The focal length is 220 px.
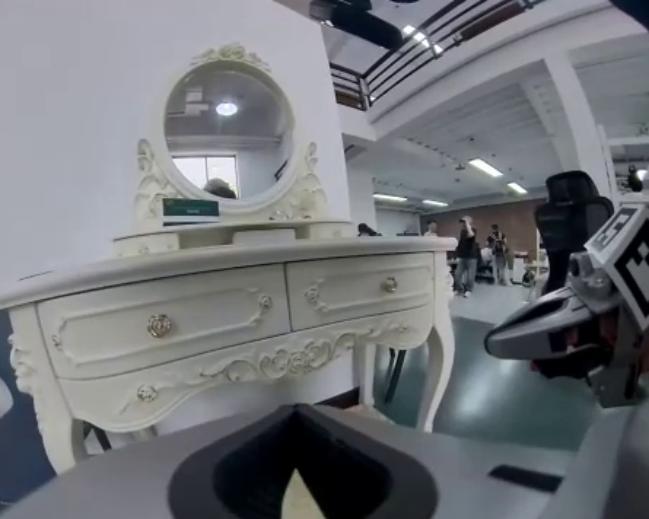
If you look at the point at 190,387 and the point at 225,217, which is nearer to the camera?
the point at 190,387

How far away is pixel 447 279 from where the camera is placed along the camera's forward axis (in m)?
0.57

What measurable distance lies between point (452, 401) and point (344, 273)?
103.6 centimetres

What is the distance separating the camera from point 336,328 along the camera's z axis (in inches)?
15.34

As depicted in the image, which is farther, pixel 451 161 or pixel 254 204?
pixel 451 161

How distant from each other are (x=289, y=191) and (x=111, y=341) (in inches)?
25.42

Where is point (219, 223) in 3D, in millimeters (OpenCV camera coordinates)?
(-267, -100, 532)

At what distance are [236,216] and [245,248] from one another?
0.36m

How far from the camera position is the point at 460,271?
13.501 feet

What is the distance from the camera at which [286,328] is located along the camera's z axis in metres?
0.34

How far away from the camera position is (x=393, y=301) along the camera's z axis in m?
0.45

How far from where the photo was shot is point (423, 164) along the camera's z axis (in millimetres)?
3868

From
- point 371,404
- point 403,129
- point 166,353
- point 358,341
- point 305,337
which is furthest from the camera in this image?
point 403,129

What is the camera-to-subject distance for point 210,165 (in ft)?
2.02

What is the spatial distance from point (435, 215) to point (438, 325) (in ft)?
17.03

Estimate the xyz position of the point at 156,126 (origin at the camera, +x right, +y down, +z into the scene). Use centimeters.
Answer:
(-47.5, -42.8, 51.3)

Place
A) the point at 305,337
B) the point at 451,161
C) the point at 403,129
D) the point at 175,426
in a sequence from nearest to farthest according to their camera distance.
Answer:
the point at 305,337, the point at 175,426, the point at 403,129, the point at 451,161

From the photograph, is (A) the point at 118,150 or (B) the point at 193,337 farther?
(A) the point at 118,150

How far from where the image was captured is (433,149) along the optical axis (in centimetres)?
338.0

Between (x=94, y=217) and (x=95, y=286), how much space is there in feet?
1.47

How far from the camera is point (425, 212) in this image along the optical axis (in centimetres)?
477.5

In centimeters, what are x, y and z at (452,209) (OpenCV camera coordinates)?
(302.1, -125.3, 500.4)

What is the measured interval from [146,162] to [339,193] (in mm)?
656
